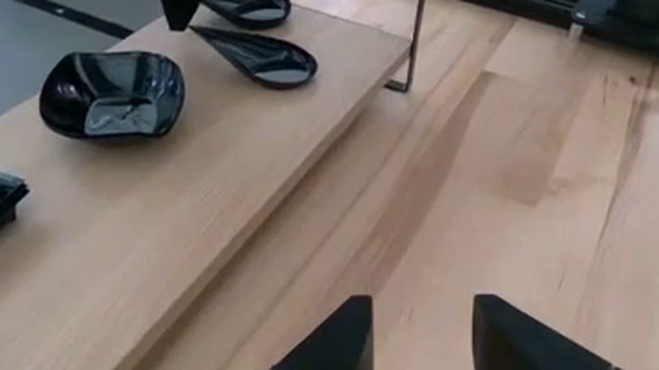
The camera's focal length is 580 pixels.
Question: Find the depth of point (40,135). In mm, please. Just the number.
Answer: 382

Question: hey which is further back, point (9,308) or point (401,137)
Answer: point (401,137)

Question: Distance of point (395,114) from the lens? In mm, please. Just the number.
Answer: 479

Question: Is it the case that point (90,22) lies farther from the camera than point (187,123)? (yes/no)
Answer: yes

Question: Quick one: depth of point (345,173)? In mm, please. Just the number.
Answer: 427

